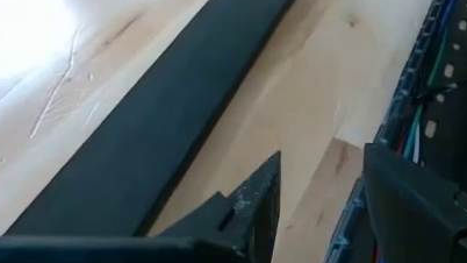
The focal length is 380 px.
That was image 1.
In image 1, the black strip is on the left.
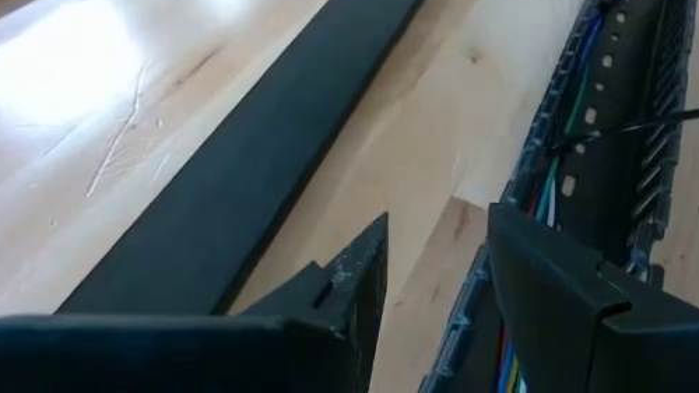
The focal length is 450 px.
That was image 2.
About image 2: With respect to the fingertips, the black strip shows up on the left side of the frame.
